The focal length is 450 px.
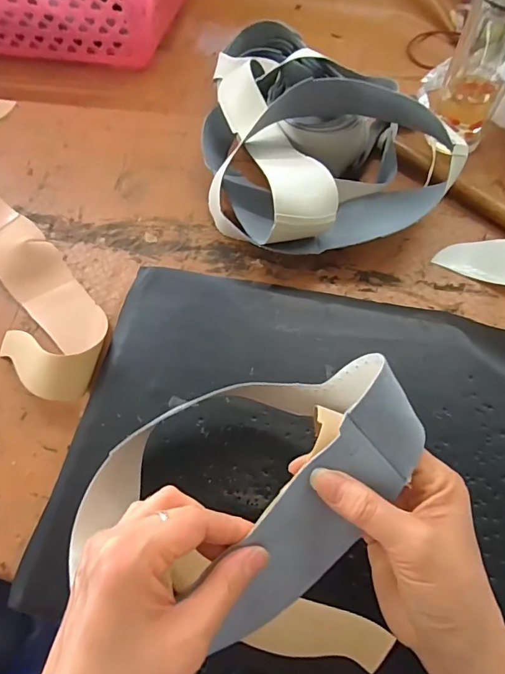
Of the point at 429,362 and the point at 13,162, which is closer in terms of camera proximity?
the point at 429,362

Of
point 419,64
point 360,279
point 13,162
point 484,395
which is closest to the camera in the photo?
point 484,395

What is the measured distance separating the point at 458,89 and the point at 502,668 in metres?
0.551

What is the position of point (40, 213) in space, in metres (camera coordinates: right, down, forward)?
(-0.247, -0.144, 0.518)

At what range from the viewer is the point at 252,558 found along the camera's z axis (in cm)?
24.6

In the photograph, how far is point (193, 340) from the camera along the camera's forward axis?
42.9cm

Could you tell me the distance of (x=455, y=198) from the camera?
20.31 inches

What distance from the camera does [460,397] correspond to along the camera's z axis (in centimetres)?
39.7

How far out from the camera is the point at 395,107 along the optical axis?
0.439 m

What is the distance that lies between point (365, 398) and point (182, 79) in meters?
0.573

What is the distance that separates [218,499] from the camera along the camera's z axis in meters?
0.362

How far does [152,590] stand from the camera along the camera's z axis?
0.210 meters

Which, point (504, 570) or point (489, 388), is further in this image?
point (489, 388)

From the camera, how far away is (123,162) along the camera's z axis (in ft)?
1.803

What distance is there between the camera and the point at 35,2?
554 mm

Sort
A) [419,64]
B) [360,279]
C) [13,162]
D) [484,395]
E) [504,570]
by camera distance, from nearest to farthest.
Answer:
1. [504,570]
2. [484,395]
3. [360,279]
4. [13,162]
5. [419,64]

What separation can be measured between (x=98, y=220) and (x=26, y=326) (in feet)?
0.485

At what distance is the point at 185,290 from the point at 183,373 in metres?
0.088

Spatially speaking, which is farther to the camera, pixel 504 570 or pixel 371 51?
pixel 371 51

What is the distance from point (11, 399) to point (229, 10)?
0.713m

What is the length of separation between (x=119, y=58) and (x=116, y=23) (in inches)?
2.13

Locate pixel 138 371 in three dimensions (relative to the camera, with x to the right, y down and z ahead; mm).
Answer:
(-106, 32, 412)

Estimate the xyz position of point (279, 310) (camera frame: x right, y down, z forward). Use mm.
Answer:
(27, -27, 438)
